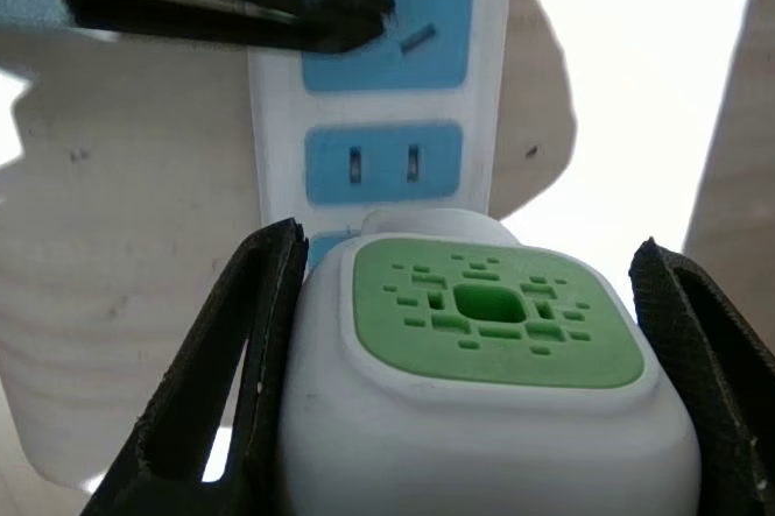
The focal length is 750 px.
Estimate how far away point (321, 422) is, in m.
0.075
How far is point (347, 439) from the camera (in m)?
0.073
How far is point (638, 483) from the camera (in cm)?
7.3
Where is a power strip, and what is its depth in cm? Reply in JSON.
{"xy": [375, 118], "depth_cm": 18.1}
